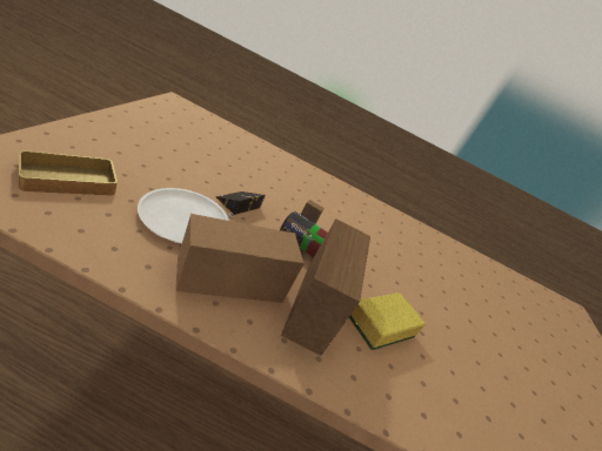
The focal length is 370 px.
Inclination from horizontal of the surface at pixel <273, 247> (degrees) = 0
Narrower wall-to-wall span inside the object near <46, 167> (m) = 0.068
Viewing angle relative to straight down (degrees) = 59
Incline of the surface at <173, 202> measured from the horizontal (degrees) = 2
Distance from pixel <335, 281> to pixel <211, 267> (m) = 0.163
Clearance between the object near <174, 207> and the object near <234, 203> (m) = 0.025
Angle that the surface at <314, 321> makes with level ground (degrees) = 90
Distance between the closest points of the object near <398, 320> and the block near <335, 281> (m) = 0.024
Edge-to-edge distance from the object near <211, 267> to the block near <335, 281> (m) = 0.016
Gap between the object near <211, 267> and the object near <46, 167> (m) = 0.164
